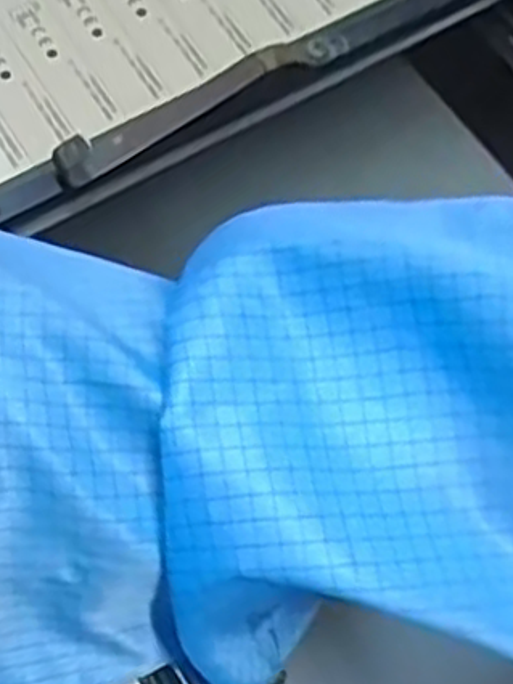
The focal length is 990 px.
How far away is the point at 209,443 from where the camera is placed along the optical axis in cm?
22.2

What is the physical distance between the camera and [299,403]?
0.234m

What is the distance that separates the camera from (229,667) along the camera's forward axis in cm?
25.6

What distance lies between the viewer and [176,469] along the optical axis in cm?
22.2

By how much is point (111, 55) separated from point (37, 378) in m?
0.195

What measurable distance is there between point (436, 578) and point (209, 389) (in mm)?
65

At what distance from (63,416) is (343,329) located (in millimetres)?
70

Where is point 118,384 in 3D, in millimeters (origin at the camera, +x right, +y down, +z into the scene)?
(-33, 10, 230)

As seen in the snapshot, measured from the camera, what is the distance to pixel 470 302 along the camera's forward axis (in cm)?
22.6

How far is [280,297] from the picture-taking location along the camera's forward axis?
24.2 centimetres

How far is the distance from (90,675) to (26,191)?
170 mm

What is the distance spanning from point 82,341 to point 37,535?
0.157 ft

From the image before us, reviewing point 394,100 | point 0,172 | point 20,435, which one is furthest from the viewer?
point 394,100

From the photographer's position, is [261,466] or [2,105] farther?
[2,105]

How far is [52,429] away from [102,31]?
0.709ft

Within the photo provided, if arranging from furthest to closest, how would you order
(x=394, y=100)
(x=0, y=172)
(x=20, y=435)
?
1. (x=394, y=100)
2. (x=0, y=172)
3. (x=20, y=435)

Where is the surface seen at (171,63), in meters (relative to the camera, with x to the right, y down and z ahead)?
(-0.034, -0.109, 0.386)

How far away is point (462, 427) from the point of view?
0.236 metres

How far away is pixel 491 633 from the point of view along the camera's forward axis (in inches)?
8.94

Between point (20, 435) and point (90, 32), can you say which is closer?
point (20, 435)

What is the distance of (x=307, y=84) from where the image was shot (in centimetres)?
38.4

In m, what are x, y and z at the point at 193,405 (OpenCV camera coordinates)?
(-0.014, 0.014, 0.225)

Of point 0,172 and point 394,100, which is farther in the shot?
point 394,100
